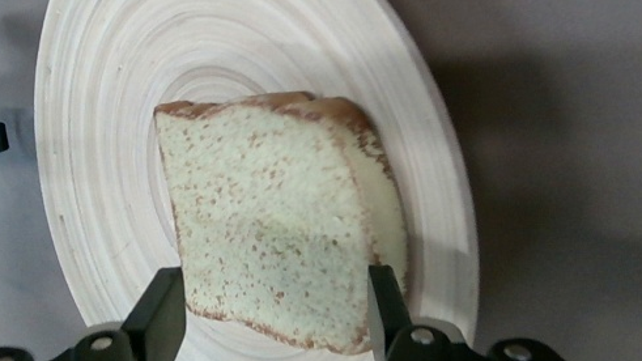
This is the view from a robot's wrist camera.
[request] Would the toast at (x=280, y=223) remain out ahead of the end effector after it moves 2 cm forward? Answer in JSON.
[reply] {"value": true}
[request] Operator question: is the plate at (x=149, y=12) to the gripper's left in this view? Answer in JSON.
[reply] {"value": true}
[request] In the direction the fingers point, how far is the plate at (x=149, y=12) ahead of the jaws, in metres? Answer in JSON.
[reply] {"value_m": 0.118}
